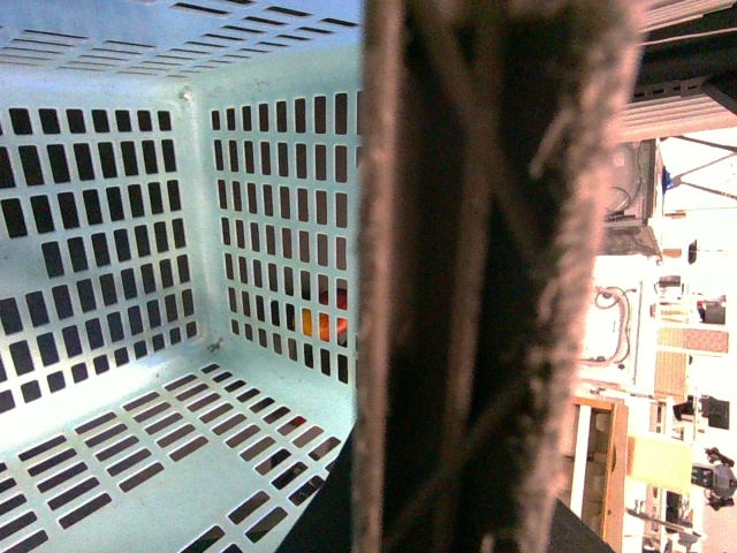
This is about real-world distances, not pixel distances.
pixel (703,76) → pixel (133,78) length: 799 mm
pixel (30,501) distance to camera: 210 mm
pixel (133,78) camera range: 182 mm
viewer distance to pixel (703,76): 673 mm
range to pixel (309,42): 162 mm
